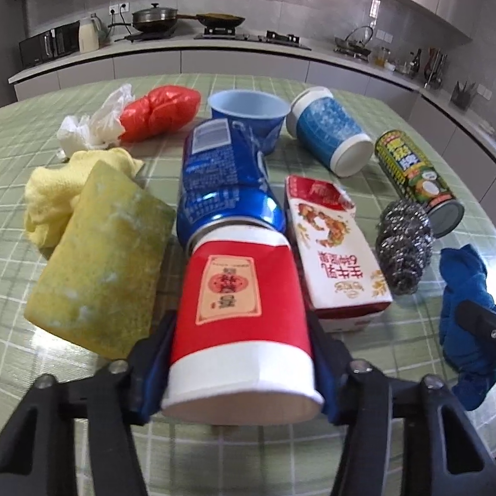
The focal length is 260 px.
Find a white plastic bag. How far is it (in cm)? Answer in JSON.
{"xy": [97, 131], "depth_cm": 22.4}
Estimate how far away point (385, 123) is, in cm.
40.1
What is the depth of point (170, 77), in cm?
43.6
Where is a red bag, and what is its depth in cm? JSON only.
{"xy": [167, 107], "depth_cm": 24.1}
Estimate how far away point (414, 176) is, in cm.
20.5
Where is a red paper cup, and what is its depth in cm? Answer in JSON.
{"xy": [241, 354], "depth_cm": 7.4}
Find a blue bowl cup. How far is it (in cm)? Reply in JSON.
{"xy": [265, 121], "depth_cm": 21.8}
